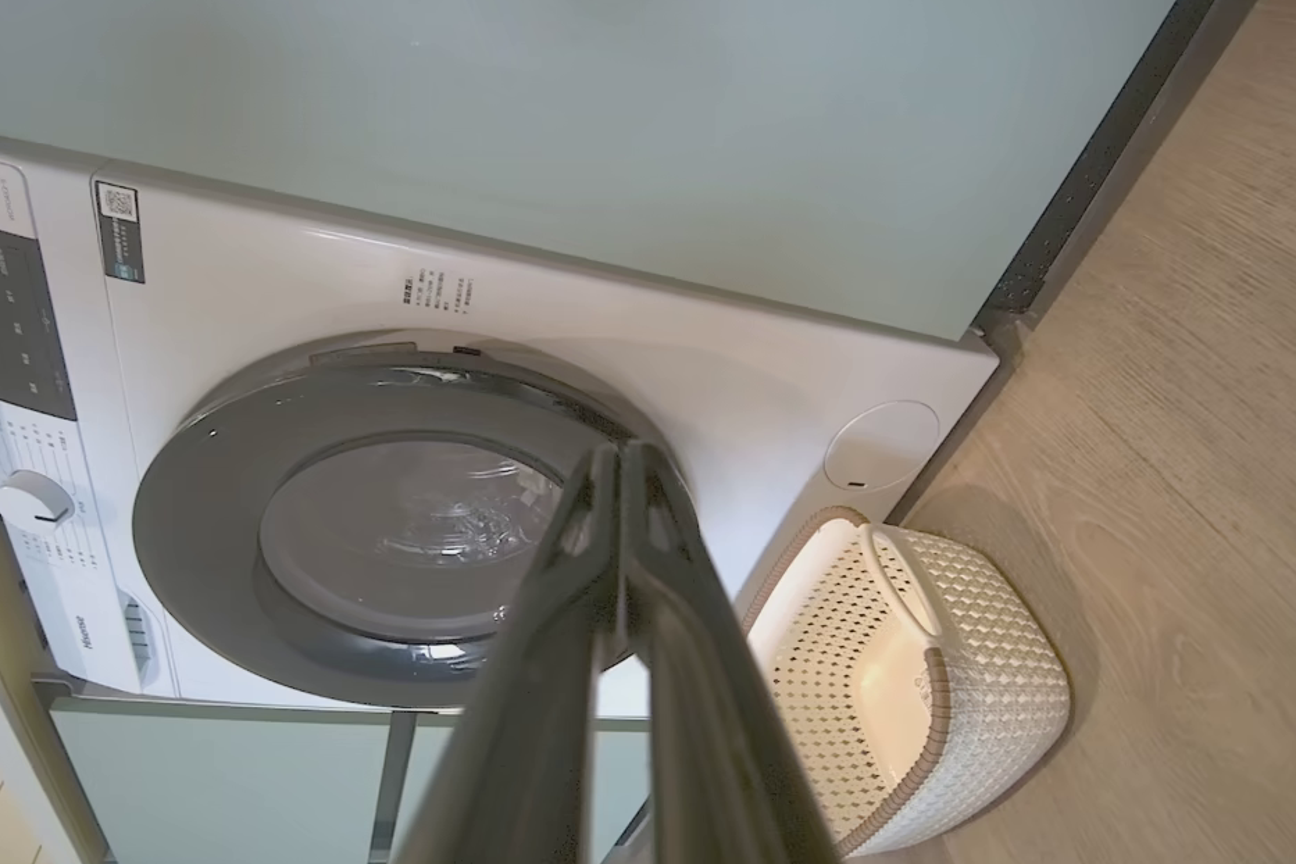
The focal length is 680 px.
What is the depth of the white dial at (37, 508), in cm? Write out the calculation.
Physical size ≈ 5.4 cm
Endpoints: (7, 478), (56, 527)
Size in pixels = √((56 - 7)² + (527 - 478)²) = 69 px
Depth = focal length · physical size / size in pixels = 680 · 5.4 / 69 = 53.2 cm
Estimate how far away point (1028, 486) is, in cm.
57.6
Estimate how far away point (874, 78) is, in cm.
43.4
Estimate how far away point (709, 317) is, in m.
0.522
